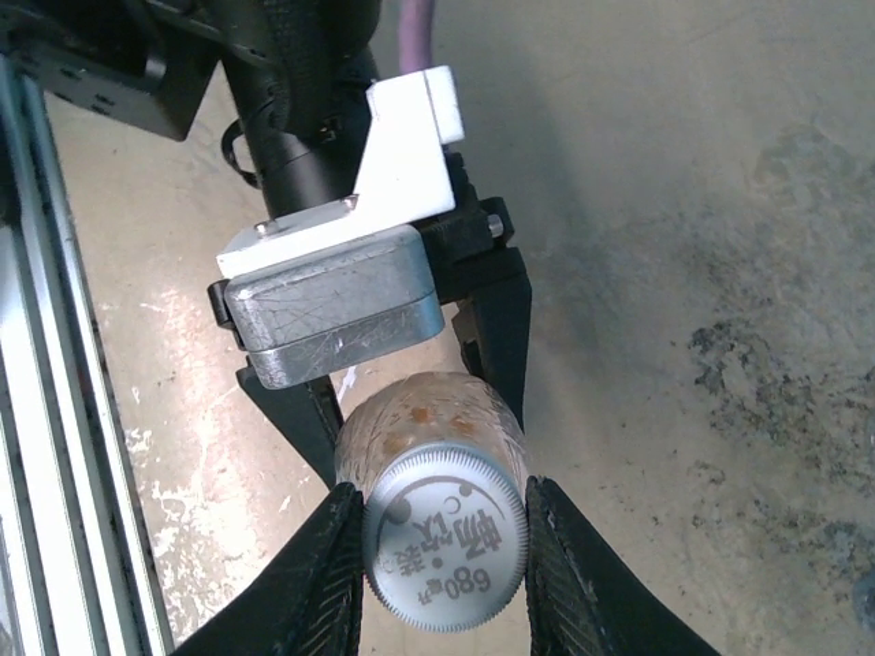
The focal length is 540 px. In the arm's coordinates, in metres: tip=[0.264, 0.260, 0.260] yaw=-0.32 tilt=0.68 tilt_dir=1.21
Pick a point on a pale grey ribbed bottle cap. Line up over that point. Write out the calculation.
Pale grey ribbed bottle cap: pixel (445, 547)
Going straight down, the gripper lands at: (446, 507)
Gap right in the picture ≈ -0.001 m
Gap up in the picture ≈ -0.006 m
Picture right, in the arm's axes = (cos(yaw), sin(yaw)) = (cos(-0.32), sin(-0.32)) = (0.949, -0.315)
Picture up, in the arm's axes = (-sin(yaw), cos(yaw)) = (0.315, 0.949)
Move = gap right × picture right + gap up × picture up = -0.001 × (0.949, -0.315) + (-0.006) × (0.315, 0.949) = (-0.003, -0.005) m
Target = tip + move = (0.264, 0.260) + (-0.003, -0.005) = (0.261, 0.255) m
Length of the move = √((-0.003)² + (-0.005)²) = 0.006 m
Already lined up (within 0.02 m)? 0.006 < 0.02, so yes
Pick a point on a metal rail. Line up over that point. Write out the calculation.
Metal rail: pixel (55, 410)
Going straight down, the gripper lands at: (446, 507)
Gap right in the picture ≈ -0.254 m
Gap up in the picture ≈ 0.030 m
Picture right, in the arm's axes = (cos(yaw), sin(yaw)) = (cos(-0.32), sin(-0.32)) = (0.949, -0.315)
Picture up, in the arm's axes = (-sin(yaw), cos(yaw)) = (0.315, 0.949)
Move = gap right × picture right + gap up × picture up = -0.254 × (0.949, -0.315) + 0.030 × (0.315, 0.949) = (-0.232, 0.108) m
Target = tip + move = (0.264, 0.260) + (-0.232, 0.108) = (0.032, 0.368) m
Length of the move = √((-0.232)² + 0.108²) = 0.256 m
Already lined up (within 0.02 m)? 0.256 ≥ 0.02, so no
